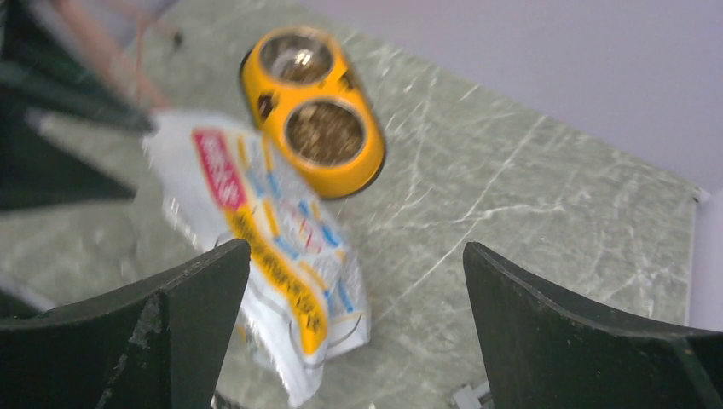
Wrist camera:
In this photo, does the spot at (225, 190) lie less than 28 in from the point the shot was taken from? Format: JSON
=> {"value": true}
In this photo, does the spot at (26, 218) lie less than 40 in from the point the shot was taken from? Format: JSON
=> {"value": true}
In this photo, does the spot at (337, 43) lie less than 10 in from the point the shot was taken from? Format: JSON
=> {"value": false}
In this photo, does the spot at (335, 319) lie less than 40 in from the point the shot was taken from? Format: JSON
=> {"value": true}
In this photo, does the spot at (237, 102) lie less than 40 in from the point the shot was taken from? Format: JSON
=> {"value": true}
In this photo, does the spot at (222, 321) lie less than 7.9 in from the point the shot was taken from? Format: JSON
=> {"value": true}
